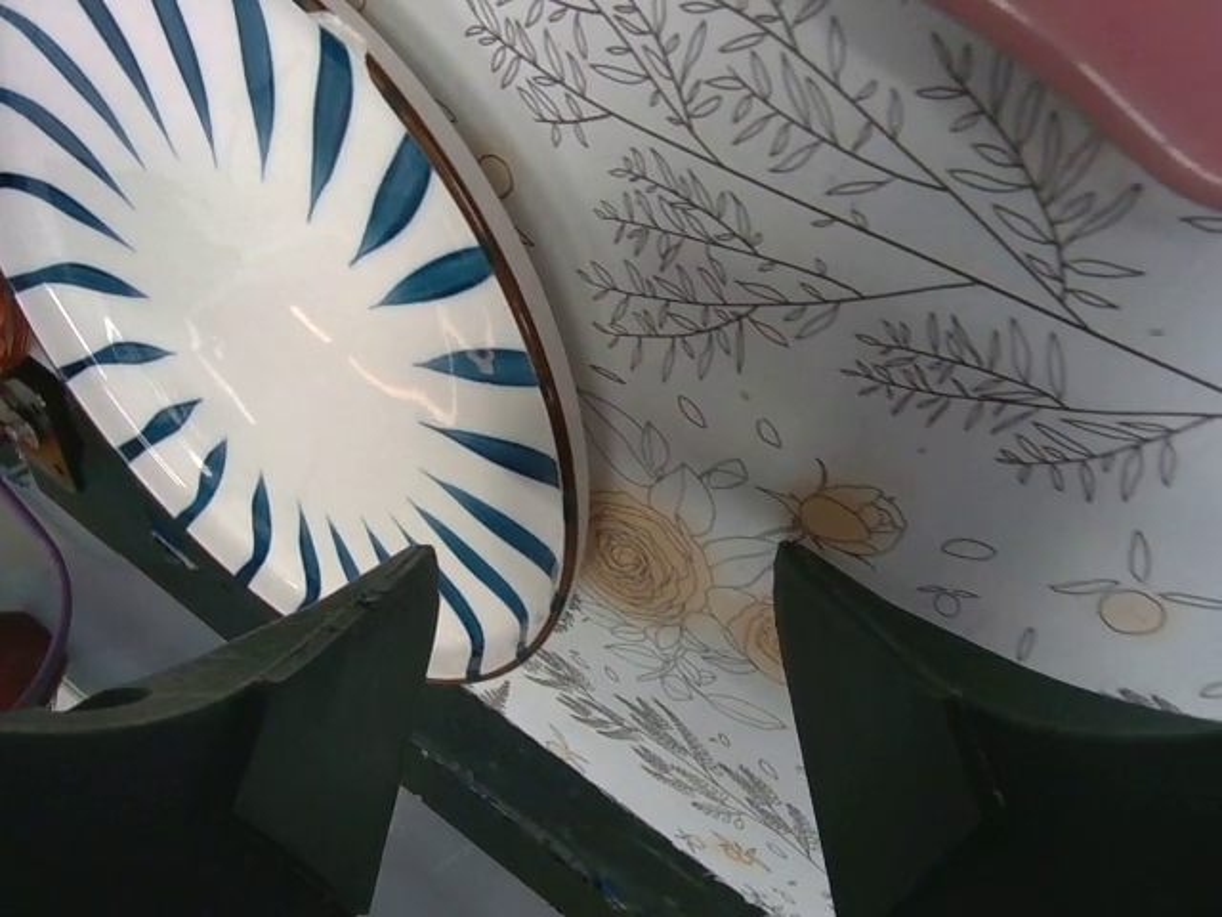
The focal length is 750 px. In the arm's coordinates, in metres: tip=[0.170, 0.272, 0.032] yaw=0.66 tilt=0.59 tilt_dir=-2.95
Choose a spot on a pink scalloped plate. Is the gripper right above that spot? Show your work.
Pink scalloped plate: at (1138, 62)
Spot straight below the gripper: (654, 508)
Offset right in the picture ≈ 0.060 m
Offset up in the picture ≈ 0.092 m
Picture right, in the arm's axes = (cos(yaw), sin(yaw)) = (cos(0.66), sin(0.66)) = (0.790, 0.613)
Picture up, in the arm's axes = (-sin(yaw), cos(yaw)) = (-0.613, 0.790)
Move = offset right * picture right + offset up * picture up = 0.060 * (0.790, 0.613) + 0.092 * (-0.613, 0.790) = (-0.009, 0.109) m
New position = tip + move = (0.170, 0.272) + (-0.009, 0.109) = (0.161, 0.381) m
Distance to move = sqrt((-0.009)^2 + 0.109^2) = 0.109 m
Lined up (within 0.02 m)? 0.109 >= 0.02, so no
